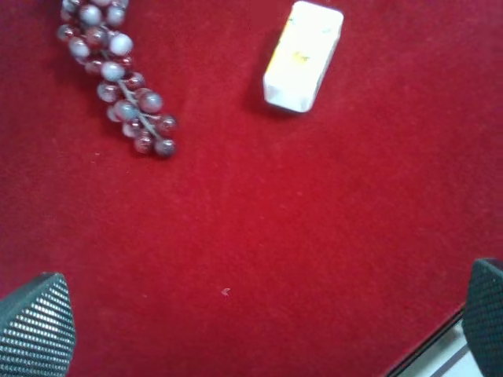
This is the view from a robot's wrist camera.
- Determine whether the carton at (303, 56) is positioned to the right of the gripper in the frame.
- Yes
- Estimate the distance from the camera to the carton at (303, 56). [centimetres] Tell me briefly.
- Looks like 39.0 cm.
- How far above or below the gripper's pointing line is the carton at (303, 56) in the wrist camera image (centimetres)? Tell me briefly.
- About 1.7 cm up.
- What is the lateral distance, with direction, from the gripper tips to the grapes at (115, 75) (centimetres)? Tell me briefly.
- 11.6 cm left, more or less.
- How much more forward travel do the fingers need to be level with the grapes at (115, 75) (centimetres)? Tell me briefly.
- The grapes at (115, 75): 31.2 cm.
